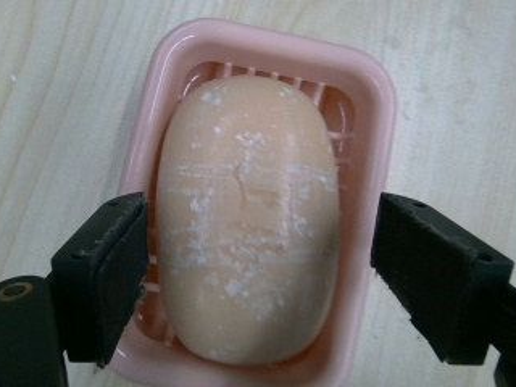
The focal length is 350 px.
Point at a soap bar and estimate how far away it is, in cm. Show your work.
Location: (249, 207)
Edge pixels: (247, 76), (247, 363)
Apparent span = 363 − 76 = 287 px
True span ≈ 9.0 cm
Distance from the camera = focal length × true span / apparent span = 350 × 9.0 / 287 = 11.0 cm
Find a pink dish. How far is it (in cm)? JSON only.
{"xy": [212, 49], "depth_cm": 12.8}
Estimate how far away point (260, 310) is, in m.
0.101
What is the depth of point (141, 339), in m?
0.117
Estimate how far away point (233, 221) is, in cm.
10.1
